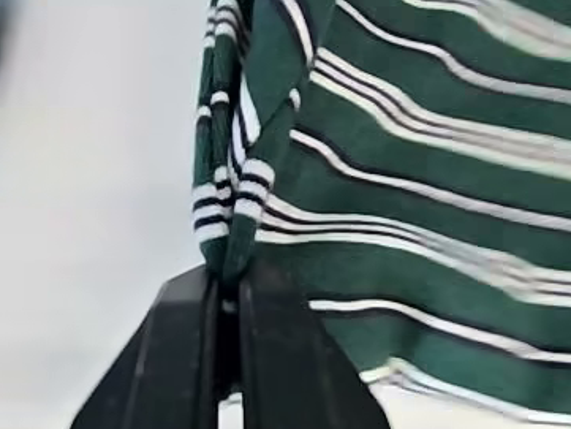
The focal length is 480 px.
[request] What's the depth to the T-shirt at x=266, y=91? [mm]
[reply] Roughly 88 mm.
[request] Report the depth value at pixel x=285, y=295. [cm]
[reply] That's 7.5 cm.
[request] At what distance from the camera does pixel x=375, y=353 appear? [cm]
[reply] Looks like 14.3 cm.
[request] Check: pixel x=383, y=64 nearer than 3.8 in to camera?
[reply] no
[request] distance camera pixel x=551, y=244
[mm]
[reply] About 161 mm from the camera.
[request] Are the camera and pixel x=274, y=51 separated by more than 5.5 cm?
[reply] yes
